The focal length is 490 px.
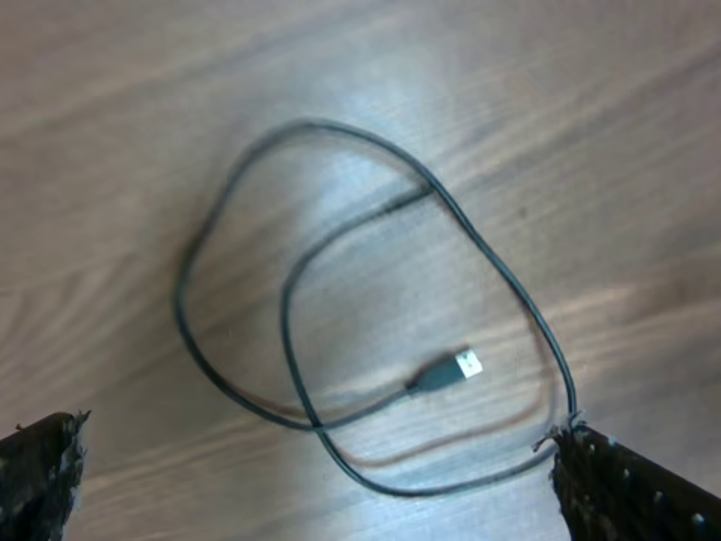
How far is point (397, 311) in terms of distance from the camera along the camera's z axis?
1.009 feet

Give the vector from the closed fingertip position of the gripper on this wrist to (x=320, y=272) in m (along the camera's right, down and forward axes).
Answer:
(-0.017, -0.032, 0.205)

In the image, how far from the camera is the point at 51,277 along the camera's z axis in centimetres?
28.2

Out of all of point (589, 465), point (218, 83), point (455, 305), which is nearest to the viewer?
point (589, 465)

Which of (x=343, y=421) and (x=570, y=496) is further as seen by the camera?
(x=343, y=421)

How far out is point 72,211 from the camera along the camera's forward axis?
27.9cm

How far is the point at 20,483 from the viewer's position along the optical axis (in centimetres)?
7.2

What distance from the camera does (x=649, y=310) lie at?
32.6 cm

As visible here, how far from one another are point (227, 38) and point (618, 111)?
24.0cm

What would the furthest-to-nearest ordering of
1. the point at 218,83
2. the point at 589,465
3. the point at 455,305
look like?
the point at 455,305 > the point at 218,83 > the point at 589,465

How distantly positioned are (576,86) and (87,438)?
373 millimetres

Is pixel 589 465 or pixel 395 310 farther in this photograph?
pixel 395 310

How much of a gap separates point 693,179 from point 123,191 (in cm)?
35.1

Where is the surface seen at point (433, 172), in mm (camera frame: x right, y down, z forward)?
(44, -60, 301)

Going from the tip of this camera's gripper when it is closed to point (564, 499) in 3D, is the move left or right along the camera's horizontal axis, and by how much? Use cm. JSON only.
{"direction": "right", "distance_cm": 4.7}

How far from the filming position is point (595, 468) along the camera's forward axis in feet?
0.28

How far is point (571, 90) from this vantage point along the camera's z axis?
30.4cm

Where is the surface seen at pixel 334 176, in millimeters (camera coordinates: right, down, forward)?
(-16, -56, 294)

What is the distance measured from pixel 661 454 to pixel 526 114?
9.53 inches

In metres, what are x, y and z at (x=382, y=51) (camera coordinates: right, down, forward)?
(0.012, -0.129, 0.290)

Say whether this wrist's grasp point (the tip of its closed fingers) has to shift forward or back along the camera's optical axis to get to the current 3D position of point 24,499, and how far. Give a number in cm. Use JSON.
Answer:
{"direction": "back", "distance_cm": 2.1}

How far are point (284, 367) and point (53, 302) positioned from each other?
0.15 m

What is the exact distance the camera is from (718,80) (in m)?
0.31

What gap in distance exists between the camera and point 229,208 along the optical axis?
0.29m

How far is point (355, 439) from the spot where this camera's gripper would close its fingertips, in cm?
23.2

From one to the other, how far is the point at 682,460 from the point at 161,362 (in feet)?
1.15

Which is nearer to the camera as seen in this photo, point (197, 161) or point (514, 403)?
point (197, 161)
